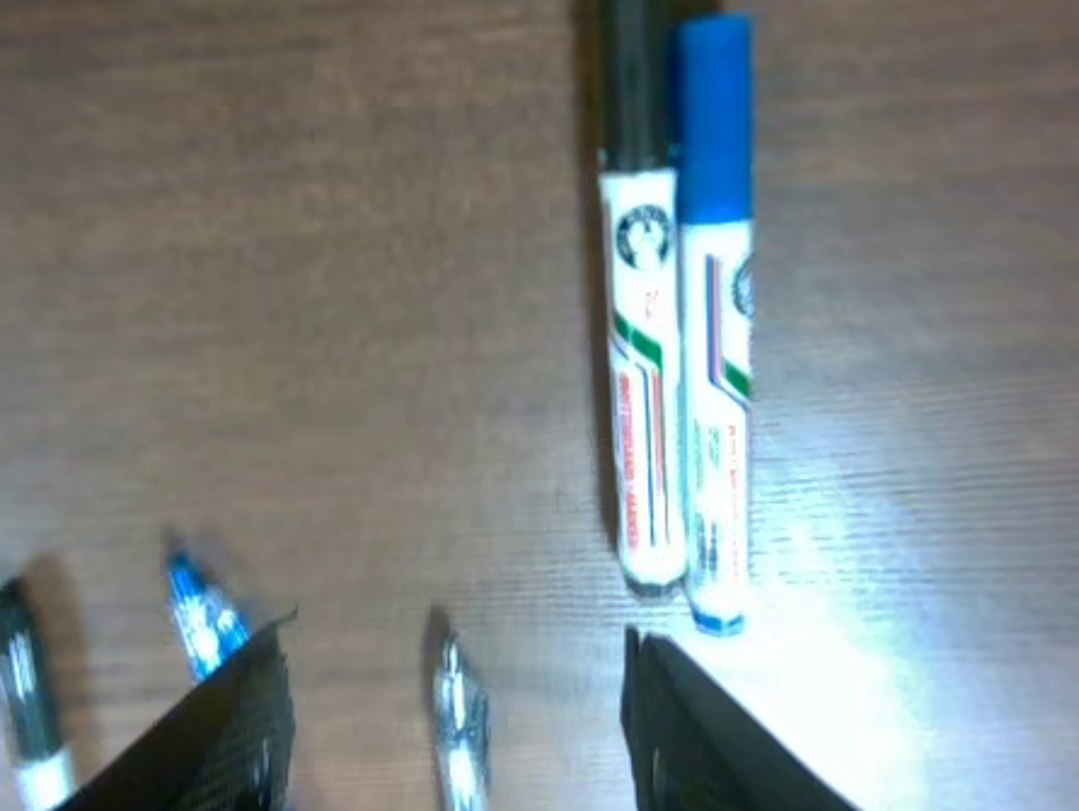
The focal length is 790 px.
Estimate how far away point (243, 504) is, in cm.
19.6
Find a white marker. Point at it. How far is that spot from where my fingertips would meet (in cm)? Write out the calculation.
Where the fingertips would meet: pixel (460, 673), depth ≈ 9.5 cm
White marker: pixel (632, 22), depth ≈ 14.6 cm
Forward = object depth − fingertip depth = 14.6 − 9.5 = 5.1 cm
Right of the fingertips ≈ 3.2 cm
Down from the fingertips ≈ -10.2 cm
Straight-line distance = √(forward² + right² + down²) = √(5.1² + 3.2² + (-10.2)²) = 11.8 cm
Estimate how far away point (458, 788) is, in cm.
22.6
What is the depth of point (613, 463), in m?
0.193
